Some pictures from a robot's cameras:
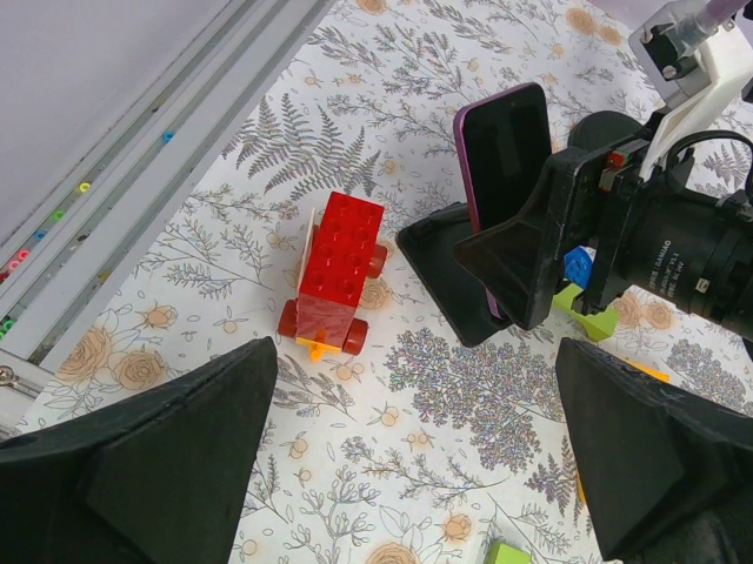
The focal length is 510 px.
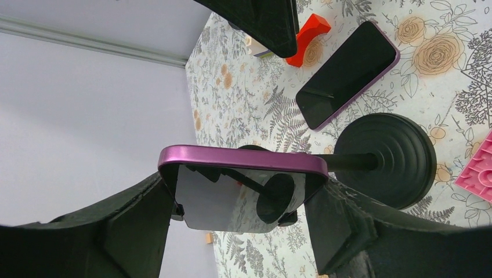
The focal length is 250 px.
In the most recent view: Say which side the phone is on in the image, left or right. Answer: right
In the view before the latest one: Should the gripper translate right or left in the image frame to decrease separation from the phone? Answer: right
